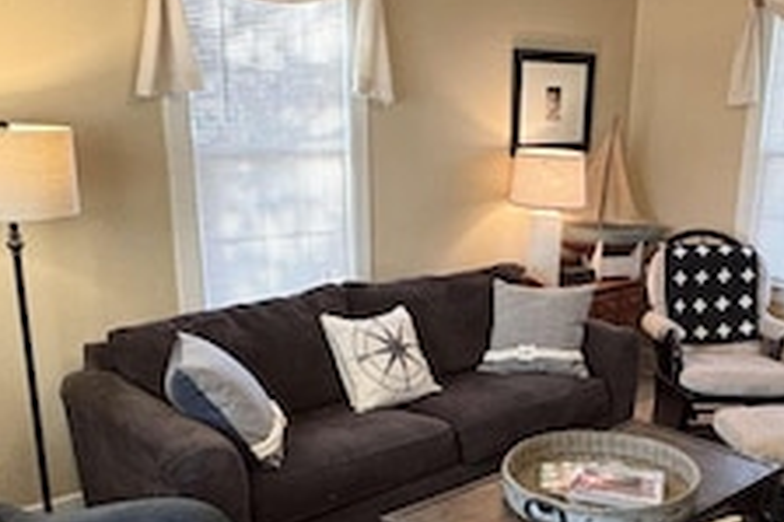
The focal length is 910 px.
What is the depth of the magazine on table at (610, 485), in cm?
264.6
